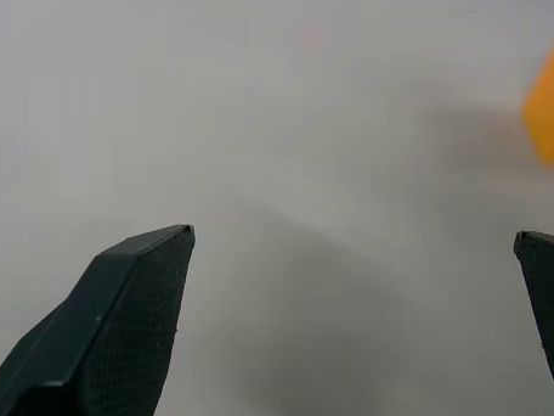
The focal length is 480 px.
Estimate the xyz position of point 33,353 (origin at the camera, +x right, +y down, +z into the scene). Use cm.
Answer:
(-3.0, 1.8, 6.2)

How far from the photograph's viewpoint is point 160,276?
8.4 centimetres

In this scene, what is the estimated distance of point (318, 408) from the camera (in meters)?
0.102

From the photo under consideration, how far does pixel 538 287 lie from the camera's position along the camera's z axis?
0.086 meters

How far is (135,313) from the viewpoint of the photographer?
7.2 centimetres

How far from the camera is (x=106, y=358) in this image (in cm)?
6.5

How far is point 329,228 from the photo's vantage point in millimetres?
132

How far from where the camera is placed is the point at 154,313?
0.080 meters

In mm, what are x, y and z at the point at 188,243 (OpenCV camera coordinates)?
(-18, 7, 101)

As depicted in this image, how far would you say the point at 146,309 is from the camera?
0.076 meters

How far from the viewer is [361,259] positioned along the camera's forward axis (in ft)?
0.408
